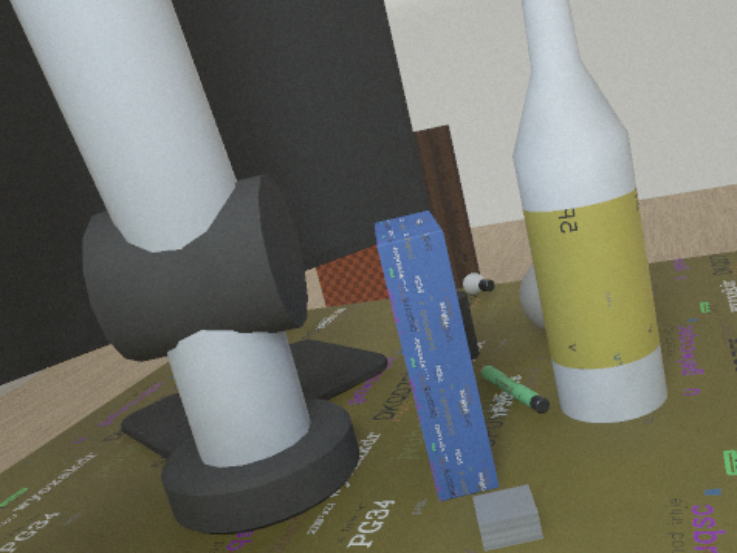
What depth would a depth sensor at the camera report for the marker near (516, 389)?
Its depth is about 57.0 centimeters.
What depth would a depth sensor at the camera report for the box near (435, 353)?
Its depth is about 44.0 centimeters.
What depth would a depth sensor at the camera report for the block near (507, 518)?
Its depth is about 39.7 centimeters.
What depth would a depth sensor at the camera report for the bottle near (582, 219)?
Its depth is about 47.2 centimeters.
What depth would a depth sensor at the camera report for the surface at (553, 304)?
Its depth is about 50.3 centimeters.
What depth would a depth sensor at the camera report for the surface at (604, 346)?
Its depth is about 49.0 centimeters.
